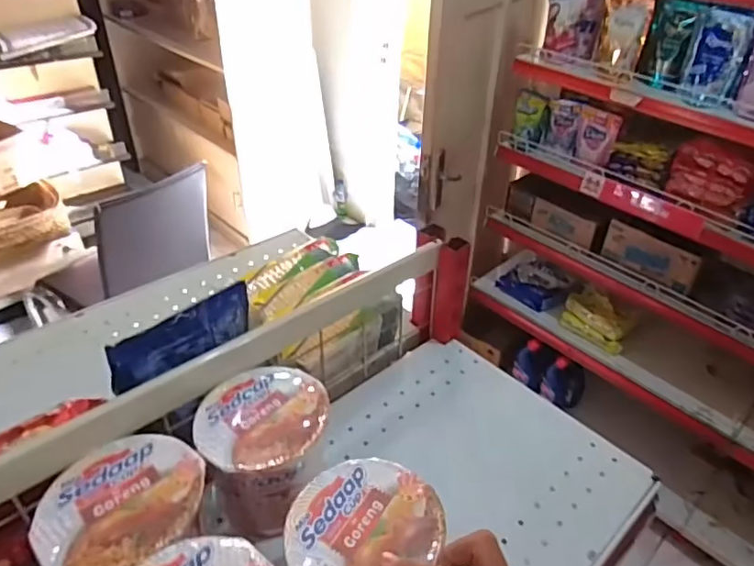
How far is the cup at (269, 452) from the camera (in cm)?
49.5
